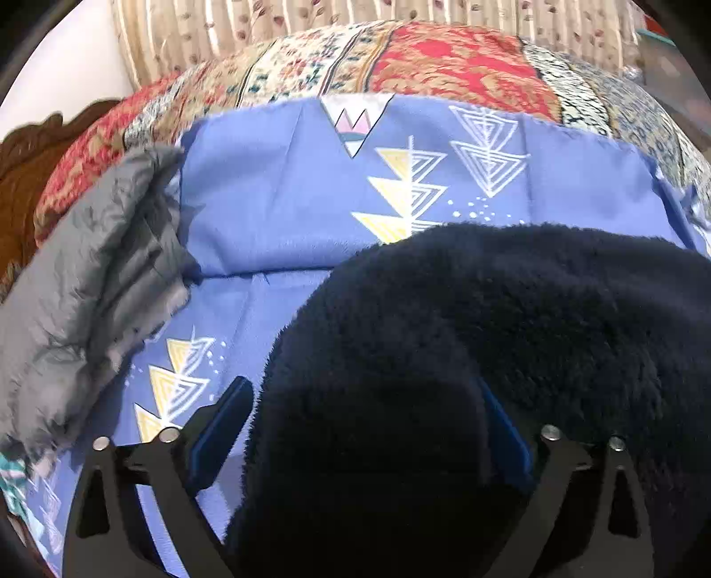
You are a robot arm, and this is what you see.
1. Need depth of the point at column 193, row 224 from the camera.
10.9 inches
2. Need depth of the point at column 152, row 269 from the camera.
8.4 inches
3. Need depth of the point at column 557, row 148 from the camera.
8.0 inches
